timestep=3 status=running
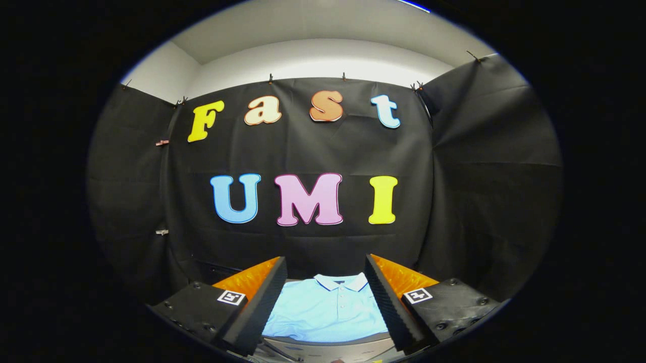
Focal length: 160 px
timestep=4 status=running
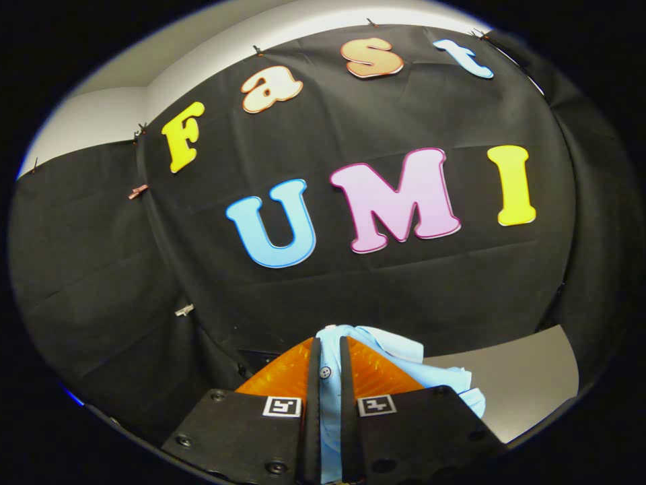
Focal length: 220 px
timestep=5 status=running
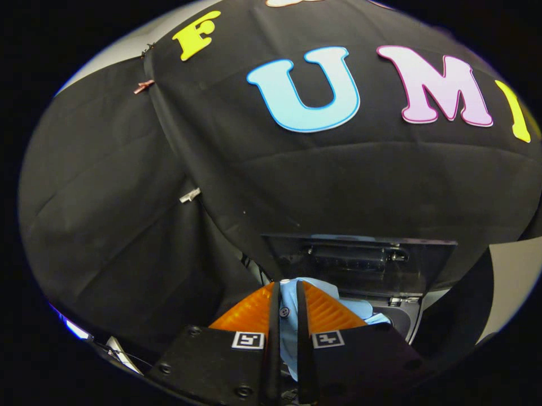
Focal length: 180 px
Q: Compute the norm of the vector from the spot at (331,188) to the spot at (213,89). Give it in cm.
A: 63.9cm.
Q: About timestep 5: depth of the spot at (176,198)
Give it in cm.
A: 82.9cm.
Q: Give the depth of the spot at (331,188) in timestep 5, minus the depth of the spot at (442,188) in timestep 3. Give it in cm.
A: -16.5cm.
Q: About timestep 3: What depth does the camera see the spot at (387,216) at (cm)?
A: 84.7cm.
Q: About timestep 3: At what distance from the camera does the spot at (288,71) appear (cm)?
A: 88.3cm.
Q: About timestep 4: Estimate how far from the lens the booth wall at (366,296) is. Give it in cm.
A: 72.4cm.
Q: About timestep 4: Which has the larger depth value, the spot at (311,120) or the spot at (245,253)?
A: The spot at (245,253).
